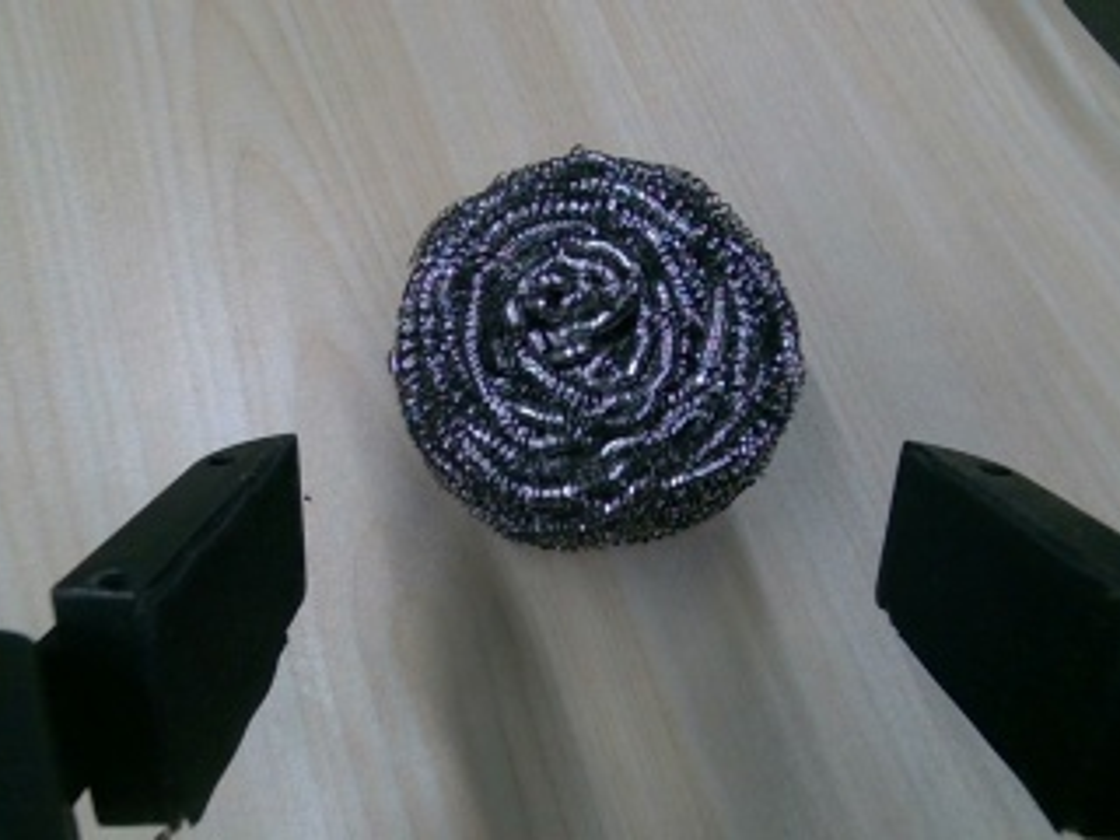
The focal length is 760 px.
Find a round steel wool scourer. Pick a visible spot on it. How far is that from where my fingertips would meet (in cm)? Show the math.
Where the fingertips would meet: pixel (576, 463), depth ≈ 11.2 cm
Round steel wool scourer: pixel (596, 369), depth ≈ 10.1 cm
Ahead = object depth − fingertip depth = 10.1 − 11.2 = -1.1 cm
Right of the fingertips ≈ 0.2 cm
Down from the fingertips ≈ -1.3 cm
Distance = √(ahead² + right² + down²) = √((-1.1)² + 0.2² + (-1.3)²) = 1.7 cm
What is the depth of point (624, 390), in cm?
9.9
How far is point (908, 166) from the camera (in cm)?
14.7
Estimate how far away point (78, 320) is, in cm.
14.8
